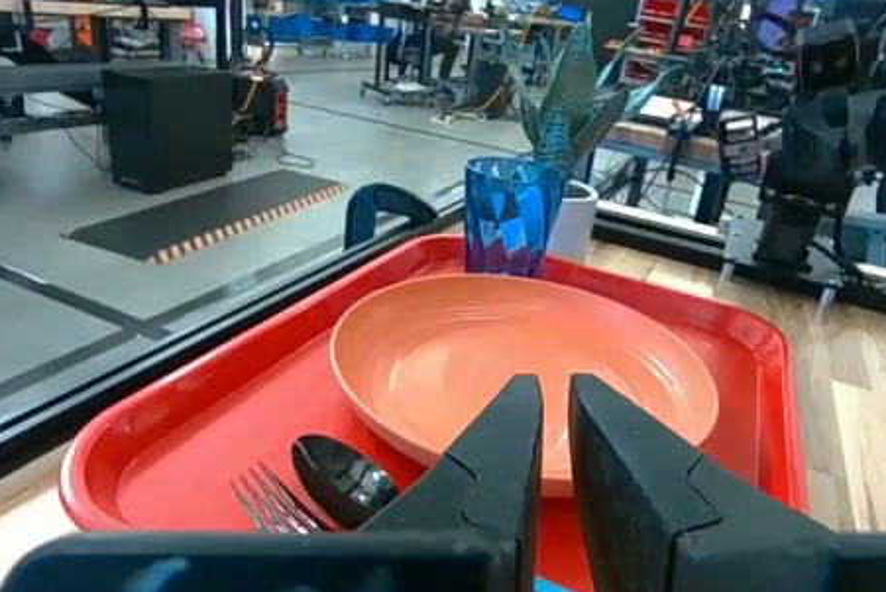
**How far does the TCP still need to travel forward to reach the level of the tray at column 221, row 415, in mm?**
The tray at column 221, row 415: 226 mm.

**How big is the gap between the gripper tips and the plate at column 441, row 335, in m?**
roughly 0.370 m

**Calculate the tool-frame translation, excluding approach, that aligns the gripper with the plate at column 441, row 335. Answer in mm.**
It's 58 mm left and 135 mm down.

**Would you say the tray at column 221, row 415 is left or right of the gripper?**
Left.

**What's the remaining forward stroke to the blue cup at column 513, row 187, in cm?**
The blue cup at column 513, row 187: 42.0 cm.

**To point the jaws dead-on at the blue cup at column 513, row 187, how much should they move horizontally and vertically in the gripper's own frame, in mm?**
It's 3 mm left and 40 mm down.

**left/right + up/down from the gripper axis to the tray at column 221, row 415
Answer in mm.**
Go 175 mm left and 137 mm down.

